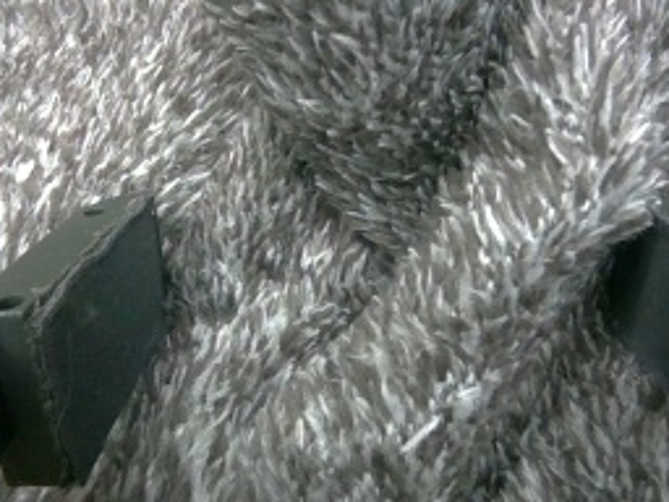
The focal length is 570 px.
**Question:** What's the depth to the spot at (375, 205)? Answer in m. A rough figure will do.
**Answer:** 0.10 metres

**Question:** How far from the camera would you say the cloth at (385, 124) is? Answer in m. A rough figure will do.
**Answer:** 0.09 metres

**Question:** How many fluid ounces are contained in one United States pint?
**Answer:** 16 US fluid ounces.

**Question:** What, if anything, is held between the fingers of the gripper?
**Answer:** Nothing appears to be firmly gripped.

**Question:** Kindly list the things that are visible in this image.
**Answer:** A fluffy grey fabric and two dark gripper fingers are visible.

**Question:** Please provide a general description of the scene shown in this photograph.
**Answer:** The photograph shows a close view of a shaggy, grey and whitish fabric with a long pile, which fills nearly the entire frame. The fabric lies in soft folds, with a darker, shaded area near the top centre. Dark gripper fingers are visible at the left and right edges.

